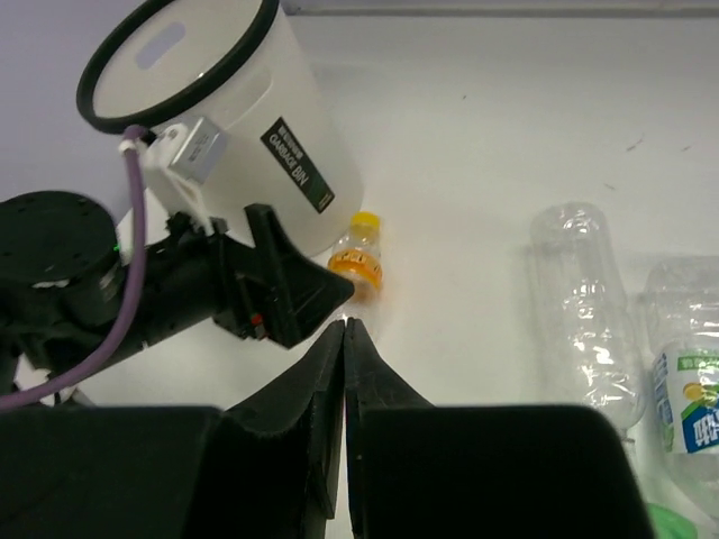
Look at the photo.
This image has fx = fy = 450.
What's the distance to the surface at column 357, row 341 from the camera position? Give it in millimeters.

Approximately 120 millimeters.

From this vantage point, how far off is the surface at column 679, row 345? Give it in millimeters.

Estimated at 291 millimeters.

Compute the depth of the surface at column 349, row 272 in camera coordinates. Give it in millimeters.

That's 424 millimeters.

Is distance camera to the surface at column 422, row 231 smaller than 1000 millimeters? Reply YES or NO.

YES

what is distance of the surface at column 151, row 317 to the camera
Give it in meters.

The camera is 0.270 meters from the surface at column 151, row 317.

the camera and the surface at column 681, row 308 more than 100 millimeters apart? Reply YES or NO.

YES

